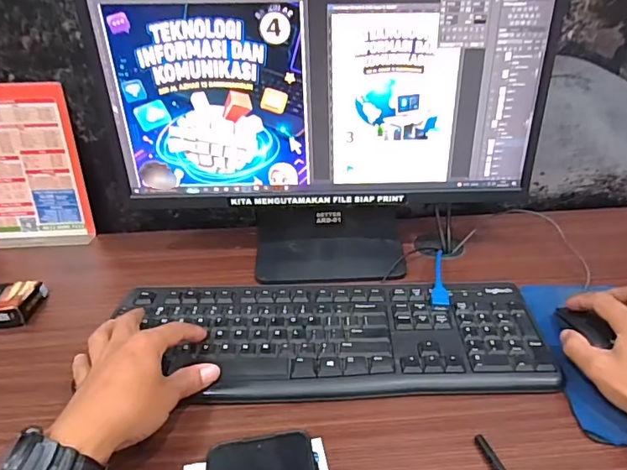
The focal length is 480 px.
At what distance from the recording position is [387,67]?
521mm

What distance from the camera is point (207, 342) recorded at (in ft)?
1.539

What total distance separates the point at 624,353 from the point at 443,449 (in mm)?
169

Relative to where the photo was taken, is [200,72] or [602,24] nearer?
[200,72]

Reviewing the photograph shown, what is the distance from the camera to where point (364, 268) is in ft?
1.925

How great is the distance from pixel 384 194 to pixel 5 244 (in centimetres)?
54.1

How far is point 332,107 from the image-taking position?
54.1cm

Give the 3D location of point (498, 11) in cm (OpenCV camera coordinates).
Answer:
(19.5, -23.6, 49.1)

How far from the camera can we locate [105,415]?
12.88 inches

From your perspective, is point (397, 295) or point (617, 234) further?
point (617, 234)

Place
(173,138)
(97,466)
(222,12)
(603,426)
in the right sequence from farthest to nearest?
(173,138) → (222,12) → (603,426) → (97,466)

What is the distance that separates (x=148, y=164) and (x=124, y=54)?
0.408ft

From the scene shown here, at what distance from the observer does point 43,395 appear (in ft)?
1.523

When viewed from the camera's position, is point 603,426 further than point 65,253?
No

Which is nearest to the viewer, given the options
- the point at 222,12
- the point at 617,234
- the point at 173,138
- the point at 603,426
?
the point at 603,426

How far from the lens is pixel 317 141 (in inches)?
22.07

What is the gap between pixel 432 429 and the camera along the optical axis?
15.32 inches

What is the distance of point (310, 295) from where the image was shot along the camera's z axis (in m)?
0.524

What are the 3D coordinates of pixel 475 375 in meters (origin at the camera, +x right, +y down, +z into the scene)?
(0.147, 0.127, 0.423)

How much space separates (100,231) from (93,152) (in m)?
0.117

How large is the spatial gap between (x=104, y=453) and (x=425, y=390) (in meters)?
0.258

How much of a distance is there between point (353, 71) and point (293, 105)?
7.7cm

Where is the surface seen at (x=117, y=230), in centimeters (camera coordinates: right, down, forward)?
(-29.3, -0.7, 73.0)
